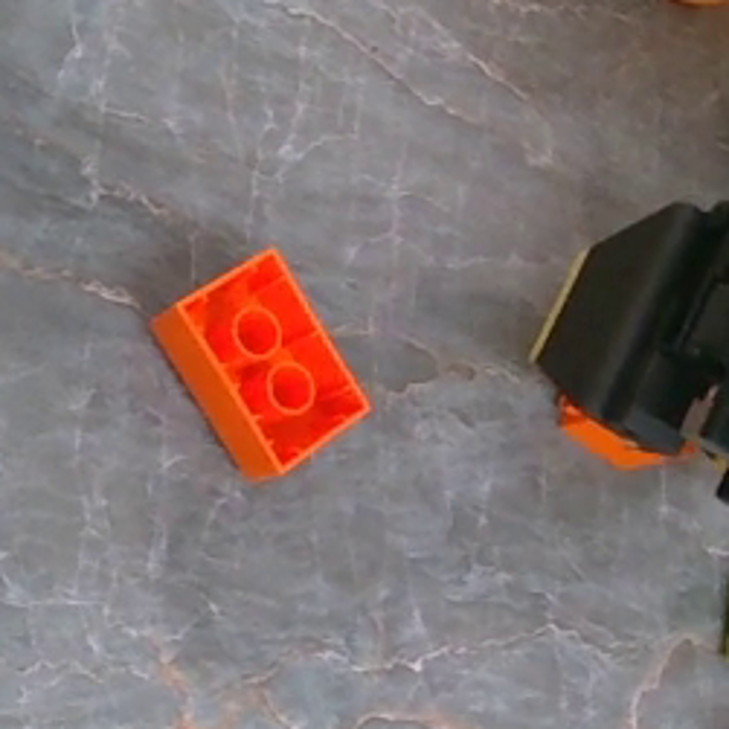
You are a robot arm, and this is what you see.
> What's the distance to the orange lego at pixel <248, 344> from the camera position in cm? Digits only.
29
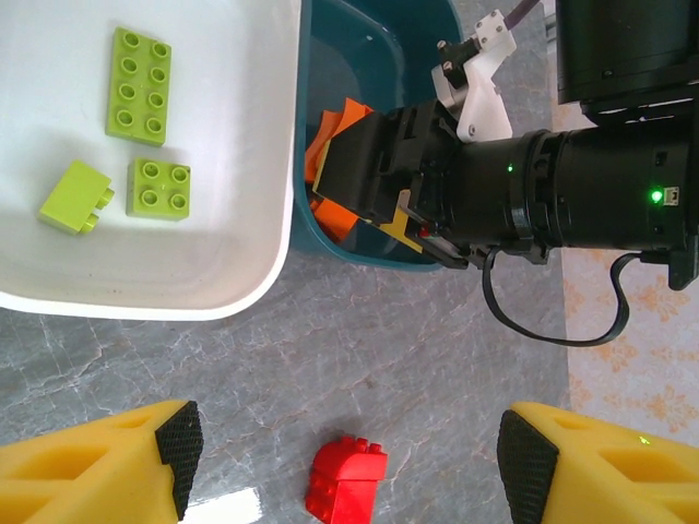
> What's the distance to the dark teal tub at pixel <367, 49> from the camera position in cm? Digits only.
38
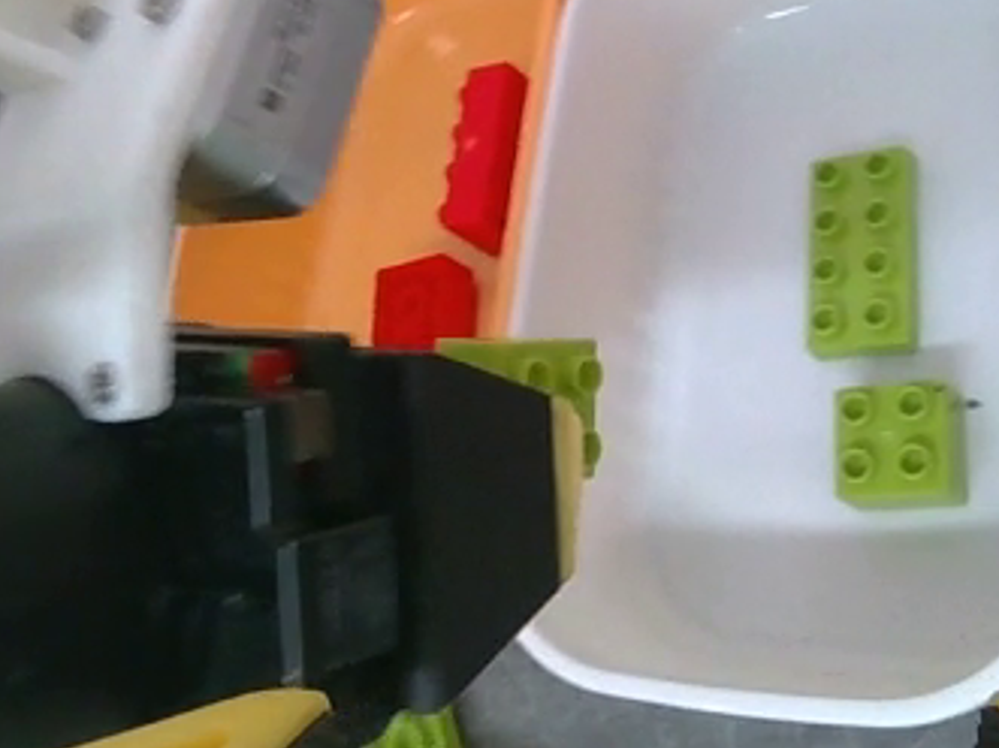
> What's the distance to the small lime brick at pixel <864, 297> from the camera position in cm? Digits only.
35
